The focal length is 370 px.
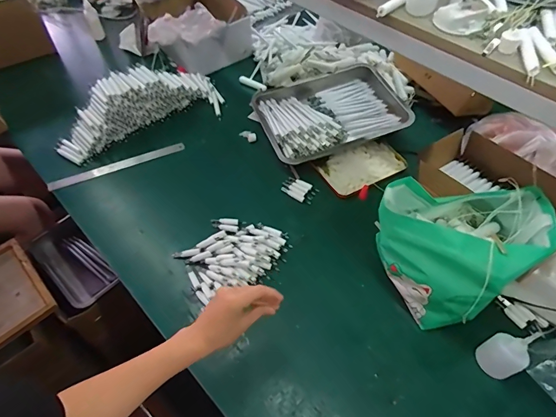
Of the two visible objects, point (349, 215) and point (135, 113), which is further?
point (135, 113)

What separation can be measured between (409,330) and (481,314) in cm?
13.9

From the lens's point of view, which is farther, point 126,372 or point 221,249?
point 221,249

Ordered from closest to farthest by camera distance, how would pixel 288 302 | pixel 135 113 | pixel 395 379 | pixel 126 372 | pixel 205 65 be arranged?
pixel 126 372 → pixel 395 379 → pixel 288 302 → pixel 135 113 → pixel 205 65

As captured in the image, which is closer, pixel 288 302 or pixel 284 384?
pixel 284 384

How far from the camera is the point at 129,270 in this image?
0.771 metres

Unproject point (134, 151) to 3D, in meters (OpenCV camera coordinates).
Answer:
(-0.373, -0.149, 0.967)

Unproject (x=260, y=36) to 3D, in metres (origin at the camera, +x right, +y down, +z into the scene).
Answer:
(-0.057, -0.561, 1.218)

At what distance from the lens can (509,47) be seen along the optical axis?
0.441 metres

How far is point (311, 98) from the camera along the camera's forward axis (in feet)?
3.357

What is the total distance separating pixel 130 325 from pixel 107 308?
0.095 metres

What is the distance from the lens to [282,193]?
0.859m

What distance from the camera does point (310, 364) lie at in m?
0.651

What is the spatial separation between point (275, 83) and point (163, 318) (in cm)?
71.0

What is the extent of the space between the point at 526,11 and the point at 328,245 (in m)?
0.498

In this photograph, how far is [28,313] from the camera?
104.3cm

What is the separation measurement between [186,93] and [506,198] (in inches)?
31.60

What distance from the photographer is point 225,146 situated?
96.6 cm

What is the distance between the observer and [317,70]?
41.02 inches

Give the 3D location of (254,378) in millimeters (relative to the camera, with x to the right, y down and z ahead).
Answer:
(-41, 291, 639)

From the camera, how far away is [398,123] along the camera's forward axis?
0.918 meters

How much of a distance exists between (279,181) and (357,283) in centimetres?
29.6

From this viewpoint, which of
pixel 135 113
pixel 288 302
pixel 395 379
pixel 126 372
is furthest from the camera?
pixel 135 113
